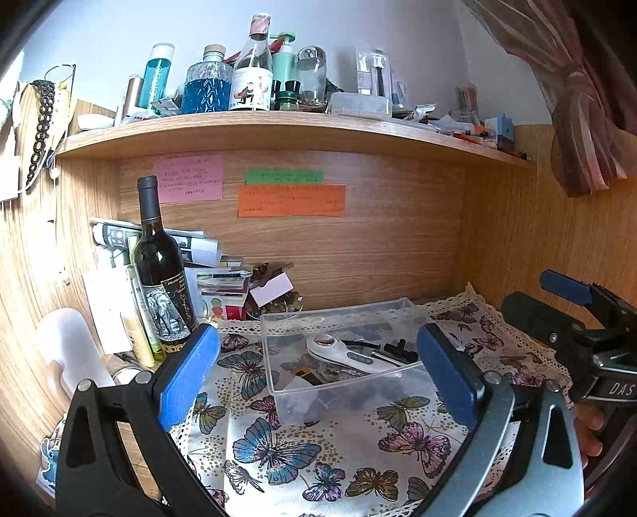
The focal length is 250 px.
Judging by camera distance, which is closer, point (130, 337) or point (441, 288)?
point (130, 337)

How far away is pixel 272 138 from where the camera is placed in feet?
0.972

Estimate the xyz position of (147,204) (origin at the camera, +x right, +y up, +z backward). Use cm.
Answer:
(-21.0, 6.5, -24.0)

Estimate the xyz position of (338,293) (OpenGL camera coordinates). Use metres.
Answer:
(0.043, -0.080, -0.533)

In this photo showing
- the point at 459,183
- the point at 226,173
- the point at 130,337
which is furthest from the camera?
the point at 459,183

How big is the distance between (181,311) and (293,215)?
0.888ft

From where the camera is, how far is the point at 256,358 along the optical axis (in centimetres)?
34.9

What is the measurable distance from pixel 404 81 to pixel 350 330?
510 millimetres

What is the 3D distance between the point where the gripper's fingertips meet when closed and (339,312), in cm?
27.4

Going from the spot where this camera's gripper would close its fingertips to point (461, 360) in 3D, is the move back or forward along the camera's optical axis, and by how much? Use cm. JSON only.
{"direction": "back", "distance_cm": 5.7}

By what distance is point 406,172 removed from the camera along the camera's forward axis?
47.8cm

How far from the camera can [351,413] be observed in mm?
258

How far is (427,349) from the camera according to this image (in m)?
0.093

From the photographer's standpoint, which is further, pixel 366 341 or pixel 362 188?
pixel 362 188

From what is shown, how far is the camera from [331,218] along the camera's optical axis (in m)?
0.479

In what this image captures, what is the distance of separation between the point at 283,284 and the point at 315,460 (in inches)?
11.48

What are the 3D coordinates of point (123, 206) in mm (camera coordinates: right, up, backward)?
(-397, 103, -372)

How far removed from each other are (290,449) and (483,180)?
24.06 inches

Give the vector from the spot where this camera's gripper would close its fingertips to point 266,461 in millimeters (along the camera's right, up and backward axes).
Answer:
(-56, -184, -58)

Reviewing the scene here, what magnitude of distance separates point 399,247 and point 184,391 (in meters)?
0.519

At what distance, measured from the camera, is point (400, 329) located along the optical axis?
441 millimetres

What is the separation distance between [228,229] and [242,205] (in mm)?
54

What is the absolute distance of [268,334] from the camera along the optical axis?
0.391 meters

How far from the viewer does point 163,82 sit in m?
0.245

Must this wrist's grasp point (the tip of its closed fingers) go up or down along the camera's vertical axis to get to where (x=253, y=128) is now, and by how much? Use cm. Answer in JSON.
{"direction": "up", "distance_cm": 17.3}

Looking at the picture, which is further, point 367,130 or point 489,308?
point 489,308

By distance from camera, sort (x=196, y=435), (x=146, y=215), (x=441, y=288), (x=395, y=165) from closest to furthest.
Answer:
(x=196, y=435) → (x=146, y=215) → (x=395, y=165) → (x=441, y=288)
